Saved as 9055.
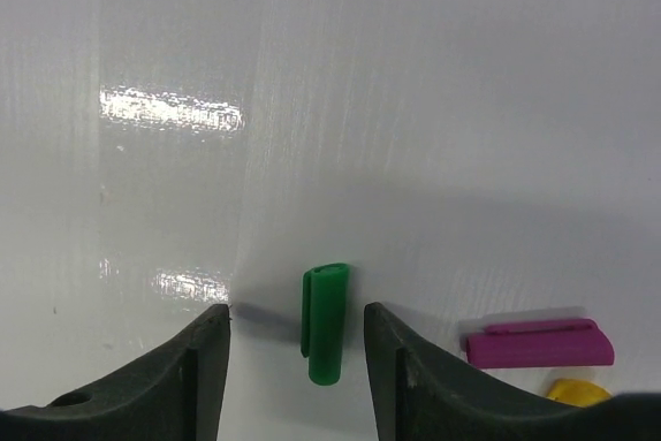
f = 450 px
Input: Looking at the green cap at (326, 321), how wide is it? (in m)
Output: 0.014 meters
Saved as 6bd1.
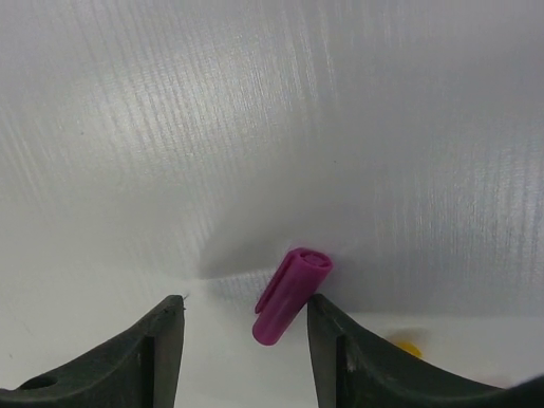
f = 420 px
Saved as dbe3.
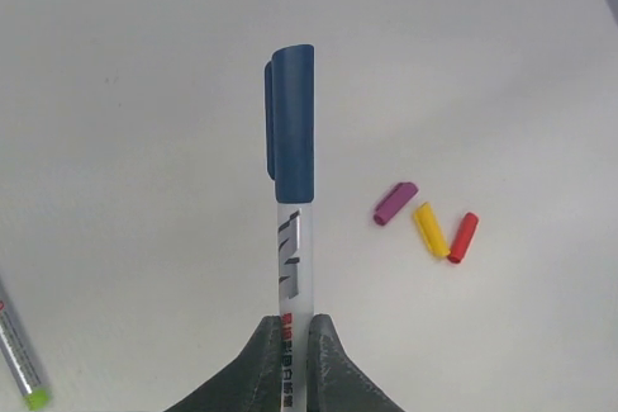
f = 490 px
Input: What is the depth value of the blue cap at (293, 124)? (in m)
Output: 0.131 meters
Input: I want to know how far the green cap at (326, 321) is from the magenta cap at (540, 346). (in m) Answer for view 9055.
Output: 0.065 meters
